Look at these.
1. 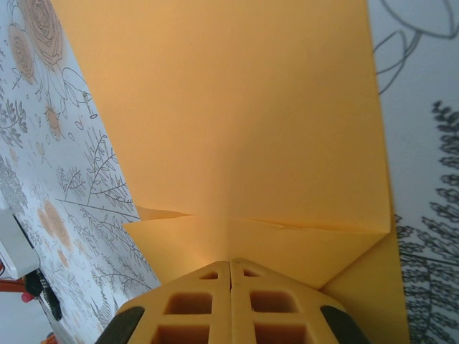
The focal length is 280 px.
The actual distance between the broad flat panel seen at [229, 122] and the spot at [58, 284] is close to 38.4 cm.
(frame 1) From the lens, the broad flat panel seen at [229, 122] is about 7.2 cm away.
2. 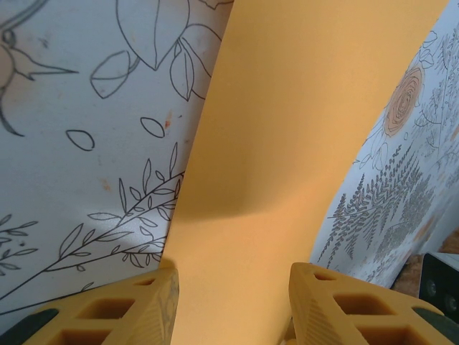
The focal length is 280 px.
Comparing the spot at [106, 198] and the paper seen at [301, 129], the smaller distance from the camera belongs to the spot at [106, 198].
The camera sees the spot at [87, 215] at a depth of 6.4 cm.
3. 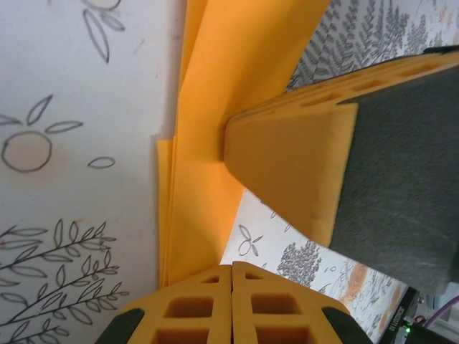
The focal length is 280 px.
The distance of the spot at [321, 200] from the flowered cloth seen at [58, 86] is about 6.2 cm.
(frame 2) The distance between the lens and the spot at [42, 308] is 6.6 cm.
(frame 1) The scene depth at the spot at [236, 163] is 7.6 cm.
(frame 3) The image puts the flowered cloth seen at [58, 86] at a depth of 5.7 cm.
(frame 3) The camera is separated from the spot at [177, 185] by 8.0 cm.
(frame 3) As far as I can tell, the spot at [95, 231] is 6.8 cm from the camera.
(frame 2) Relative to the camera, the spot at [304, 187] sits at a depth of 12.4 cm.
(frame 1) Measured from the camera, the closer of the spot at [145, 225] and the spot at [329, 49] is the spot at [329, 49].
